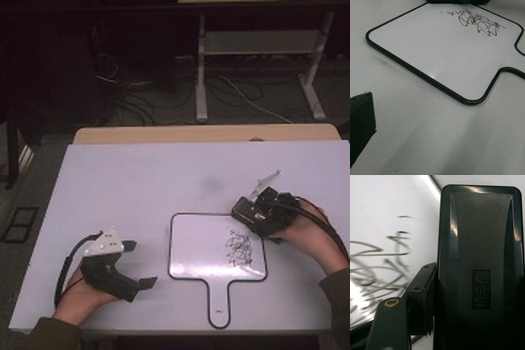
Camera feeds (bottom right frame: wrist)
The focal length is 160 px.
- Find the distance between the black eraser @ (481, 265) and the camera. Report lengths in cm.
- 7.3 cm
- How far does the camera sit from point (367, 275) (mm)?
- 115 mm
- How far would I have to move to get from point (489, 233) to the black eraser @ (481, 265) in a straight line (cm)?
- 1.7 cm
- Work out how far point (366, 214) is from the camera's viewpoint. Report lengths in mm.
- 122 mm
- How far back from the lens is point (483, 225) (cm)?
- 7.6 cm
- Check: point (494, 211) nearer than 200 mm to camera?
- yes
